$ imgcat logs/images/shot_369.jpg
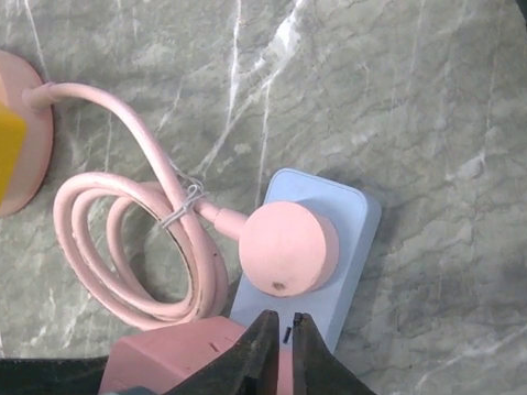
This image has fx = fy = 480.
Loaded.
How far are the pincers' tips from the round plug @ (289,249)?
3.5 centimeters.
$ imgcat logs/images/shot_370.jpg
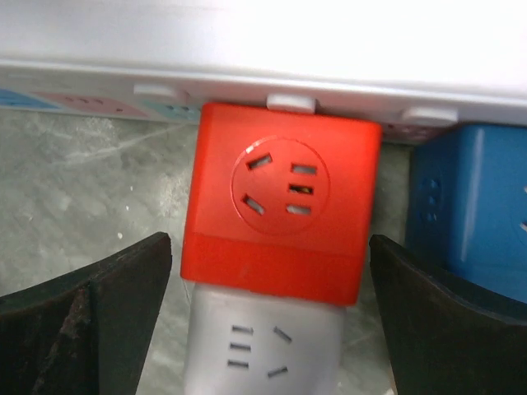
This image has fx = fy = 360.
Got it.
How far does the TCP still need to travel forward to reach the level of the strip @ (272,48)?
0.9 centimeters.
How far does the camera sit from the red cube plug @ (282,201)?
11.2 centimeters.
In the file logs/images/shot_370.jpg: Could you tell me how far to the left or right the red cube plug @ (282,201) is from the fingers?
0.6 centimeters right.
